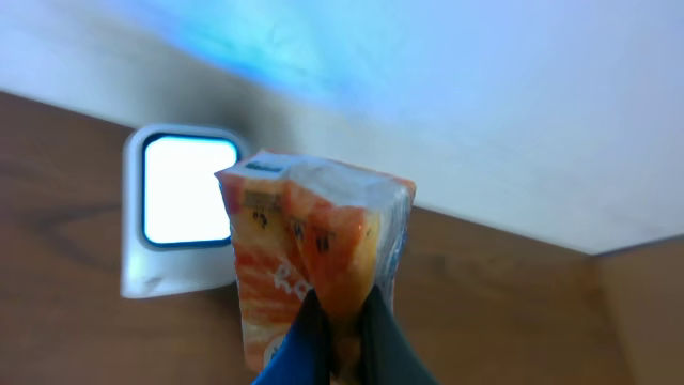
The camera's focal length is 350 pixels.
Distance of pixel x=584, y=136 from the lens? Answer in a sentence.
The depth is 0.345 metres.
Check if pixel x=602, y=139 is closer to camera than pixel x=580, y=183. True or false?
True.
checking depth order, pixel x=563, y=211 or pixel x=198, y=66 nearer the camera? Tell me briefly.
Pixel x=198, y=66.
